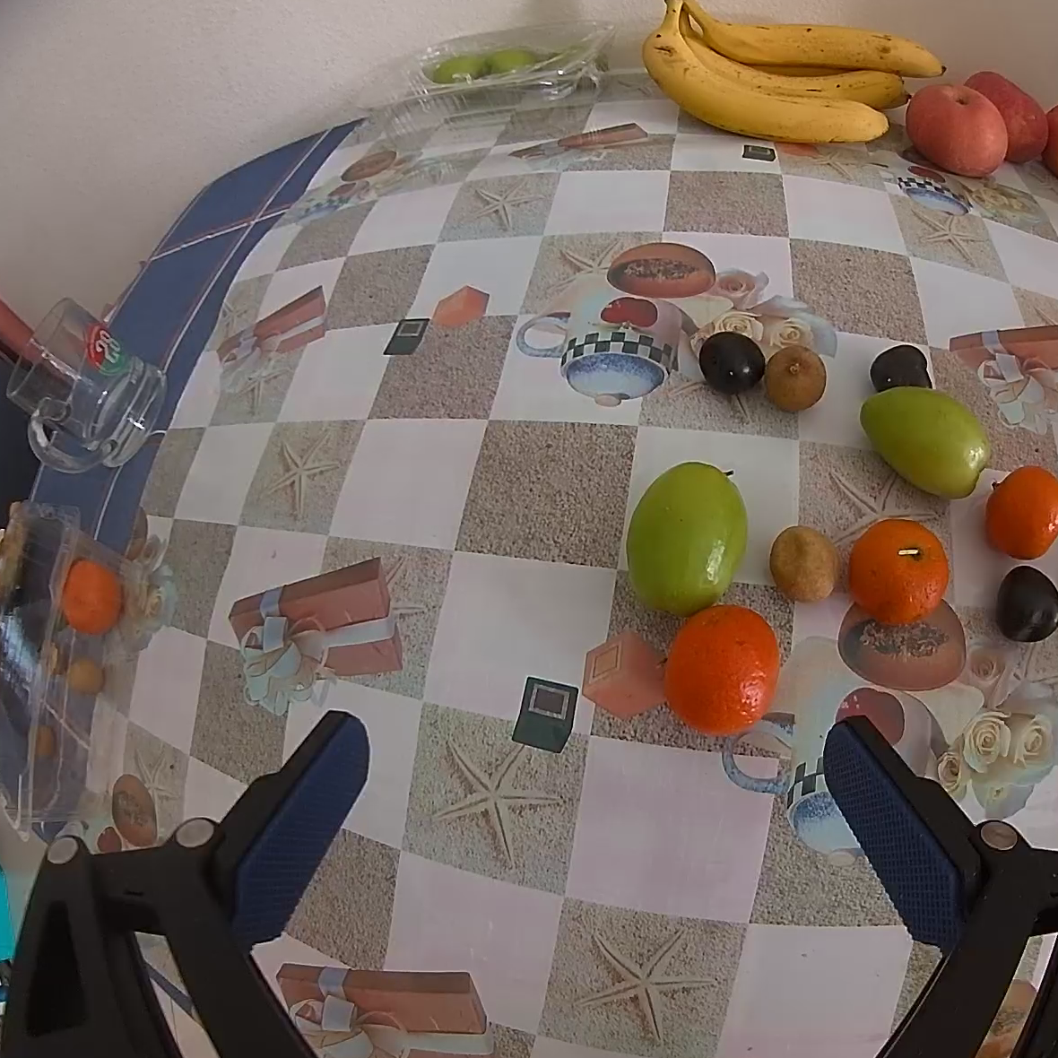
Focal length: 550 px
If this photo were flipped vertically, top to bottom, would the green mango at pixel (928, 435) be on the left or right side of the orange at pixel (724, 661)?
right

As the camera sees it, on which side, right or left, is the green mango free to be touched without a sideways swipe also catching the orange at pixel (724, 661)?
right

